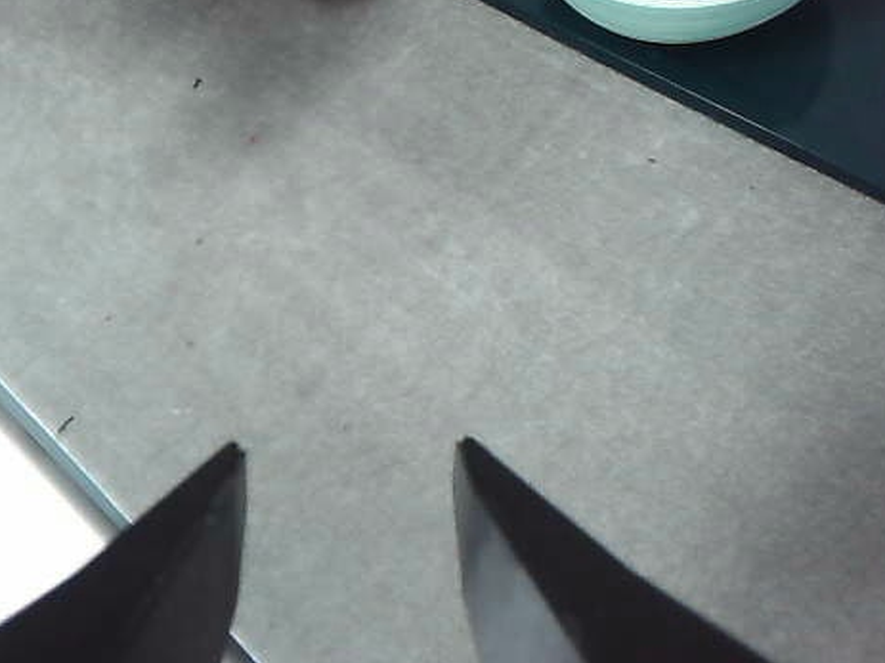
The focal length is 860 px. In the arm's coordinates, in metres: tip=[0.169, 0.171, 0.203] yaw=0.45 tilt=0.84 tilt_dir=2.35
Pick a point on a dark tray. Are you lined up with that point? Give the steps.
Dark tray: pixel (834, 83)
Going straight down, the gripper lands at: (530, 568)
Error right in the picture ≈ 0.117 m
Error up in the picture ≈ 0.160 m
Picture right, in the arm's axes = (cos(yaw), sin(yaw)) = (cos(0.45), sin(0.45)) = (0.900, 0.435)
Picture up, in the arm's axes = (-sin(yaw), cos(yaw)) = (-0.435, 0.900)
Move = error right · picture right + error up · picture up = 0.117 · (0.900, 0.435) + 0.160 · (-0.435, 0.900) = (0.036, 0.195) m
Target = tip + move = (0.169, 0.171) + (0.036, 0.195) = (0.205, 0.366) m
Length of the move = √(0.036² + 0.195²) = 0.198 m
Lined up (within 0.02 m)? 0.198 ≥ 0.02, so no
